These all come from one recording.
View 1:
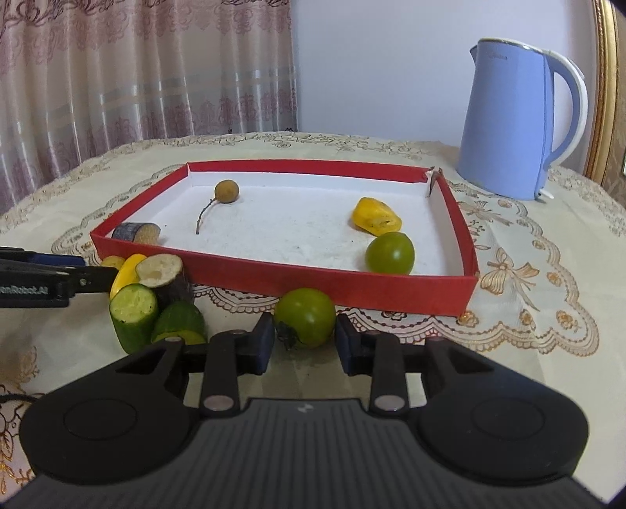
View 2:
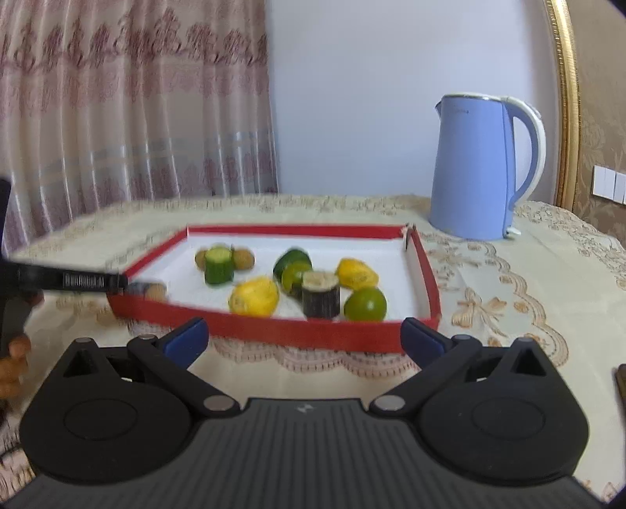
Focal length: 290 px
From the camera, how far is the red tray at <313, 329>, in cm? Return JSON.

{"result_cm": 20.2}

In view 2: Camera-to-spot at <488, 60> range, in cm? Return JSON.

{"result_cm": 68.1}

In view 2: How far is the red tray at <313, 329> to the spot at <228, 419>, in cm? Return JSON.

{"result_cm": 15.4}

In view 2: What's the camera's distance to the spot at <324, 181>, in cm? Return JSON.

{"result_cm": 132.1}

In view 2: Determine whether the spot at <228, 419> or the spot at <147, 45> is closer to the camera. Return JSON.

{"result": "spot at <228, 419>"}

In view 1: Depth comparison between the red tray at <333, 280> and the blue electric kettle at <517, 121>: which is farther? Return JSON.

{"result": "blue electric kettle"}

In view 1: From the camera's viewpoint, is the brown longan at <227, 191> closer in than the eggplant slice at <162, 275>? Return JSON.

{"result": false}

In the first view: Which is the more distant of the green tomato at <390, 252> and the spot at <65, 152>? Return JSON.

{"result": "spot at <65, 152>"}

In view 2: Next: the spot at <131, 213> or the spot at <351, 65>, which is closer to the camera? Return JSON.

{"result": "spot at <131, 213>"}

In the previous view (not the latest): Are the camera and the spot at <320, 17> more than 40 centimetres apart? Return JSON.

{"result": true}

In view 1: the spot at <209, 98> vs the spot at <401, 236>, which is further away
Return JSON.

{"result": "spot at <209, 98>"}

